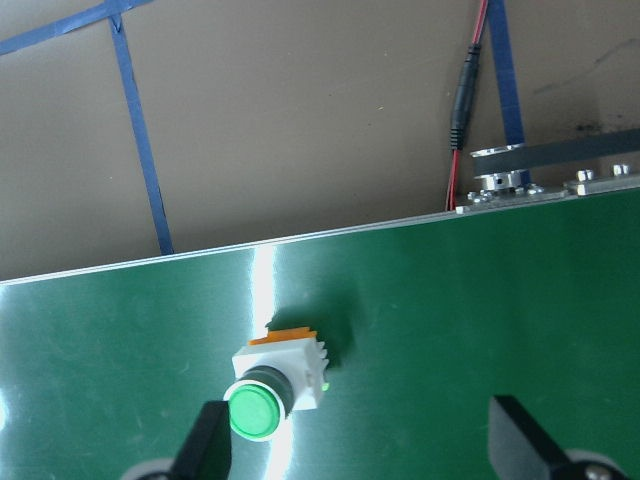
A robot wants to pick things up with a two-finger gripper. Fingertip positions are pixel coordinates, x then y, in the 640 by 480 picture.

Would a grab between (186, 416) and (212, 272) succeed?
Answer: No

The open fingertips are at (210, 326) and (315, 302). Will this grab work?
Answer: No

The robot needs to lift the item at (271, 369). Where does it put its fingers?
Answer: [[268, 324], [300, 423]]

